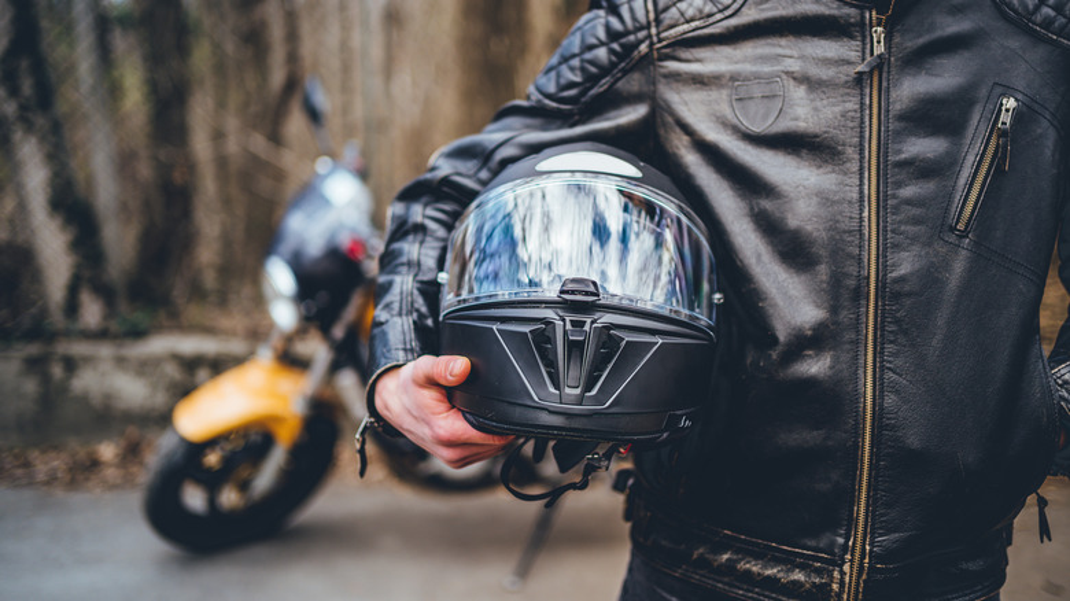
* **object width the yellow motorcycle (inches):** 25.8
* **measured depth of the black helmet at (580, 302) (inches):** 27.9
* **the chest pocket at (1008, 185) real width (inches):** 3.9
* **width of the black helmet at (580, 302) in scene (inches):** 10.5
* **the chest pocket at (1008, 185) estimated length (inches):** 6.5
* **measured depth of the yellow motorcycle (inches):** 72.7
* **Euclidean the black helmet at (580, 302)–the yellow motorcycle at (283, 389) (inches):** 52.2
